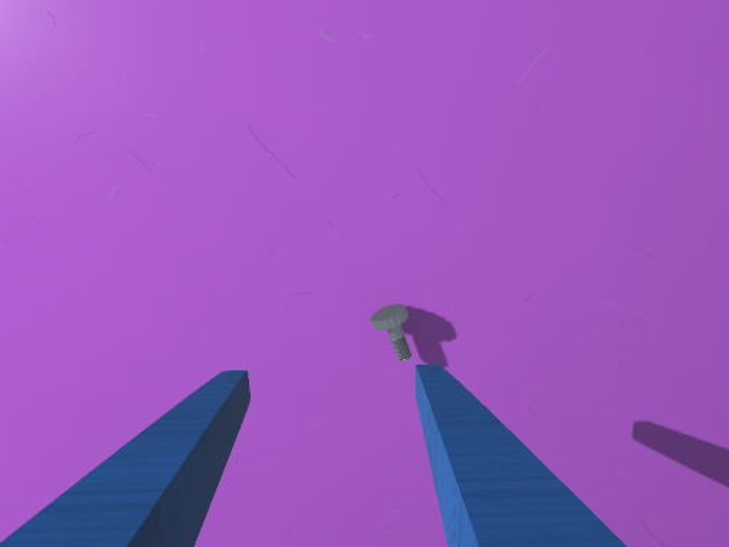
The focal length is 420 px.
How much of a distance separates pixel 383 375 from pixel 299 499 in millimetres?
103

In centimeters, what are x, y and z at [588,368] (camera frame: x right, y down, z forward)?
(12.5, 5.3, 23.4)

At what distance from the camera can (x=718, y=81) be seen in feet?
0.632

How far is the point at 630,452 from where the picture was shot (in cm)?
24.8

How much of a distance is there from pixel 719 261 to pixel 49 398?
0.381 m

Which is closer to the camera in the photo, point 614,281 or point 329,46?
point 329,46

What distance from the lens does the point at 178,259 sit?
0.735ft

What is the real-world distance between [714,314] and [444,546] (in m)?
0.211

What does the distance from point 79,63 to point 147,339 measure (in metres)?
0.143

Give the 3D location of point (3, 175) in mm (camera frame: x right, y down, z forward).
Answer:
(-185, -50, 214)

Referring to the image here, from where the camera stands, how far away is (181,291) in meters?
0.229

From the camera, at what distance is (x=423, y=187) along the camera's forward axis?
21.0 centimetres

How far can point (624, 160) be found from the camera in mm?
203

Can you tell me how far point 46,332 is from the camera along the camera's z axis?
0.782 ft

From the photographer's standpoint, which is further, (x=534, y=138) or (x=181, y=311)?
(x=181, y=311)

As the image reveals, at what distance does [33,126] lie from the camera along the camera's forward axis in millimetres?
207
